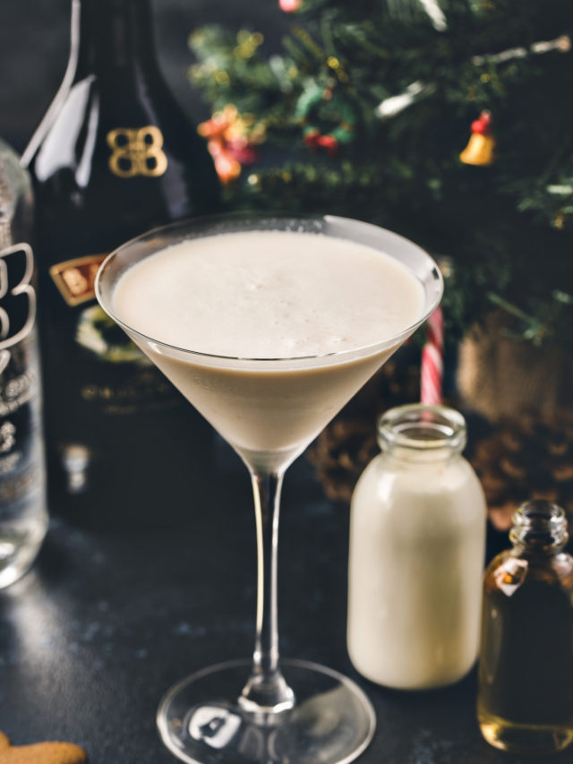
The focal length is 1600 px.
Please determine how far apart the clear glass bottle at pixel (x=417, y=552) and the creamy foam top at pixel (x=269, y=296) are. No need to be exact. Reply in plain English.
I get 11 cm.
how long the creamy foam top is? No need to be exact. Reply in plain English.
10 cm or so.
Please work out how wide the clear glass bottle at pixel (x=417, y=552) is. No need to be exact. Reply in plain English.
Probably around 5 cm.
how long is the glass rim at pixel (x=269, y=217) actually, not in the image
No need to be exact. Reply in plain English.
Somewhere around 12 cm.
